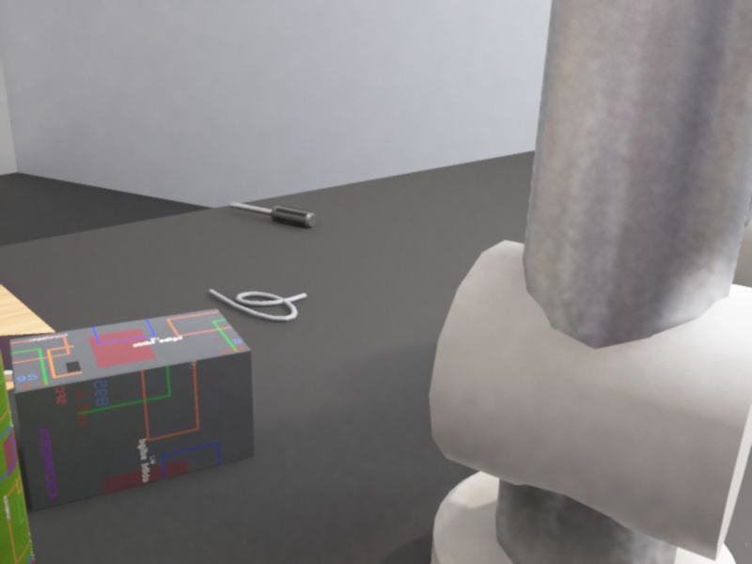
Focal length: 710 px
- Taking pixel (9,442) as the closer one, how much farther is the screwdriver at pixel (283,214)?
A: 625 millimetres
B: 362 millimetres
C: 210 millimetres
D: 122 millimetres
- A
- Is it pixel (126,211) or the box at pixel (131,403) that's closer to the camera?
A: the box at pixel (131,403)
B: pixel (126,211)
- A
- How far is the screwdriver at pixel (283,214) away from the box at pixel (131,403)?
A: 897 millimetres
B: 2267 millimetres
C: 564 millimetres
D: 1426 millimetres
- C
